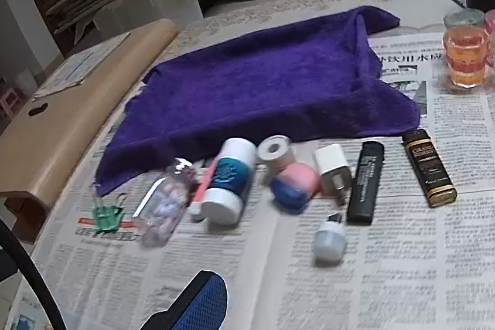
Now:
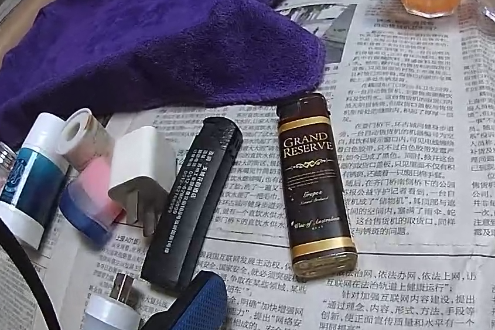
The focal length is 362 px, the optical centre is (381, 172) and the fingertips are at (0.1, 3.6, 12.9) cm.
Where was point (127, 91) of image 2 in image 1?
[296, 129]
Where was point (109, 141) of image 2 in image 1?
[294, 155]
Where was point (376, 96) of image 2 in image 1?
[450, 129]
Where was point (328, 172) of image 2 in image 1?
[438, 161]
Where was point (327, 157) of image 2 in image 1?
[436, 155]
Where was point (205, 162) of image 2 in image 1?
[373, 161]
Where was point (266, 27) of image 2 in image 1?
[389, 95]
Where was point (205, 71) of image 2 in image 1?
[357, 118]
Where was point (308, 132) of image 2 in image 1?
[424, 145]
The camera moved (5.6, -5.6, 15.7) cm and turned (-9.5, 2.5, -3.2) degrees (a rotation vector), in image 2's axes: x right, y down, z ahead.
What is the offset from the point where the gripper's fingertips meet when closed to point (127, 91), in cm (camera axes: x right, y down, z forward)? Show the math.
Same point in image 1: (296, 129)
Lens distortion: too large to triangulate
Depth by eye ≈ 16.6 cm
Right of the camera ≈ -14.5 cm
Down from the camera ≈ -4.7 cm
From the fingertips = (right, down, depth) - fingertips = (-14.5, -4.7, 16.6) - (0.1, 3.6, 12.9) = (-14.6, -8.3, 3.7) cm
If I closed now, would that point be between the fingertips? no
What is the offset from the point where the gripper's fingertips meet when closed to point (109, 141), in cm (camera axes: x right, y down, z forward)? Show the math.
Same point in image 1: (294, 155)
Lens distortion: too large to triangulate
Depth by eye ≈ 15.0 cm
Right of the camera ≈ -14.3 cm
Down from the camera ≈ -1.6 cm
From the fingertips = (right, down, depth) - fingertips = (-14.3, -1.6, 15.0) - (0.1, 3.6, 12.9) = (-14.4, -5.2, 2.1) cm
If I closed now, would that point be between the fingertips? no
